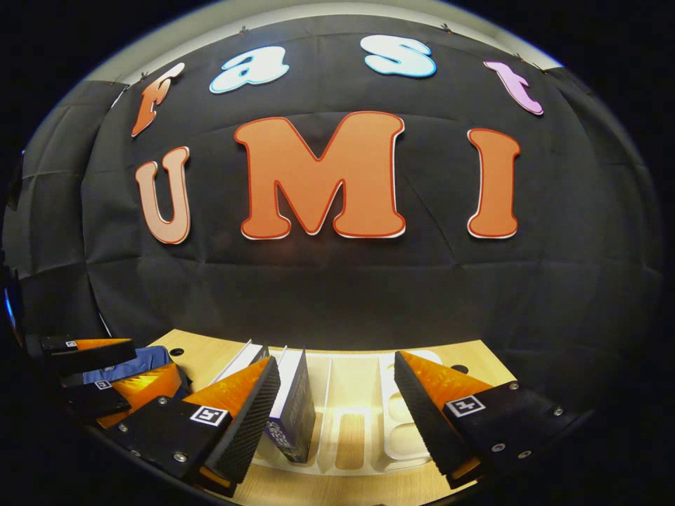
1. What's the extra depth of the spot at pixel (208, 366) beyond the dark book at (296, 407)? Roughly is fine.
11 in
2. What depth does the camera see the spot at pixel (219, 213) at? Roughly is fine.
19 in
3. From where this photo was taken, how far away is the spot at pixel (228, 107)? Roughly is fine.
16 in
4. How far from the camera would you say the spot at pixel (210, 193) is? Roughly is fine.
19 in
